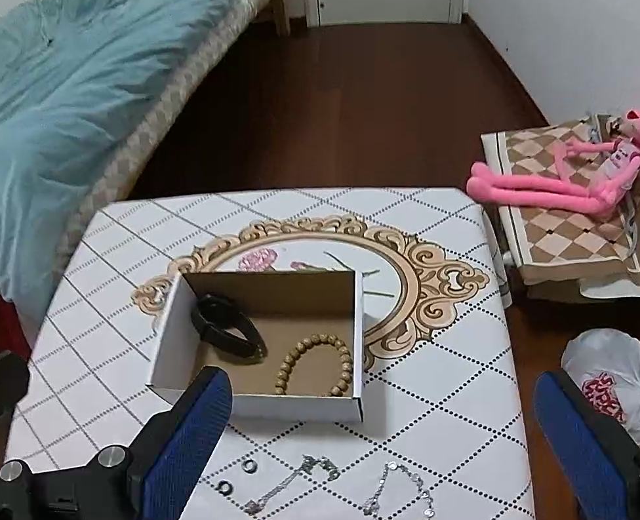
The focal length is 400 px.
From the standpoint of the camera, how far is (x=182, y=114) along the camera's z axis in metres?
1.627

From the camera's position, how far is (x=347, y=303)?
1.293ft

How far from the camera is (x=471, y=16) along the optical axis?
1904mm

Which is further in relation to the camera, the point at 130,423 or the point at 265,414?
the point at 130,423

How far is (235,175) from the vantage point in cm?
130.5

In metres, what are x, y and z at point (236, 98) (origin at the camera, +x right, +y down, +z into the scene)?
(-0.384, -0.700, 1.656)

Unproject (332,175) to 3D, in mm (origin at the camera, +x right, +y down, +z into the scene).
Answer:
(35, -264, 1250)

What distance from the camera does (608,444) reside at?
6.4 cm

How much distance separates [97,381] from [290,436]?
9.19 inches

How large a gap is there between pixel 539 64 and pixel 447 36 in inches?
36.88

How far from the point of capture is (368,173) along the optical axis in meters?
1.238

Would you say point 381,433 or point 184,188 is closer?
point 381,433

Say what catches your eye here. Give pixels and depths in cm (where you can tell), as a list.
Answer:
- black band (225,323)
- thin silver chain (273,494)
- white plastic bag (621,385): 53.4 cm
- pink plush toy (607,198): 61.1 cm
- white cardboard box (169,346): 34.9 cm
- wooden bead bracelet (315,364)

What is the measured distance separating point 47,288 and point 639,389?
96.8 cm

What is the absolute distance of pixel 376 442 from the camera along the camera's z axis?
0.326 m

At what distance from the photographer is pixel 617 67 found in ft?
2.363

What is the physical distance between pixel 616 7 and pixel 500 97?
83.1cm

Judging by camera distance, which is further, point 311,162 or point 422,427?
point 311,162
